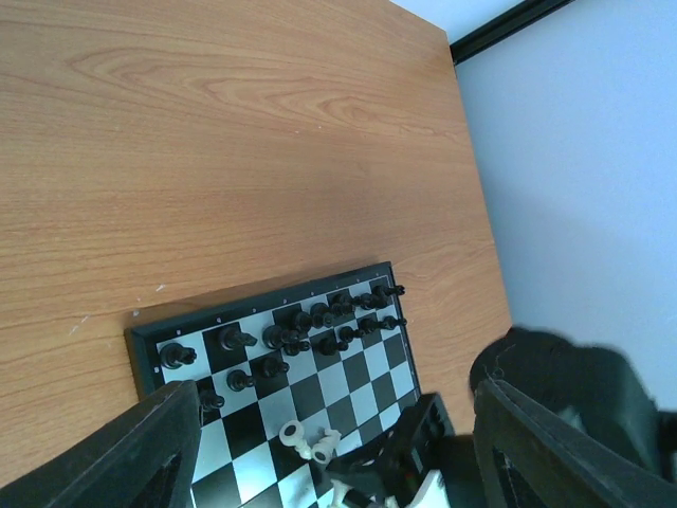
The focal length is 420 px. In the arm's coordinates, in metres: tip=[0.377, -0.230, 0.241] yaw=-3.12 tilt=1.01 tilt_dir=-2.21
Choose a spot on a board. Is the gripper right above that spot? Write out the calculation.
Board: pixel (355, 391)
Where the gripper would land: (78, 389)
Gap right in the picture ≈ 0.229 m
Gap up in the picture ≈ -0.003 m
Picture right, in the arm's axes = (cos(yaw), sin(yaw)) = (cos(-3.12), sin(-3.12)) = (-1.000, -0.022)
Picture up, in the arm's axes = (-sin(yaw), cos(yaw)) = (0.022, -1.000)
Move = gap right × picture right + gap up × picture up = 0.229 × (-1.000, -0.022) + (-0.003) × (0.022, -1.000) = (-0.229, -0.002) m
Goal = tip + move = (0.377, -0.230) + (-0.229, -0.002) = (0.148, -0.232) m
Length of the move = √((-0.229)² + (-0.002)²) = 0.229 m
Lined up (within 0.02 m)? 0.229 ≥ 0.02, so no
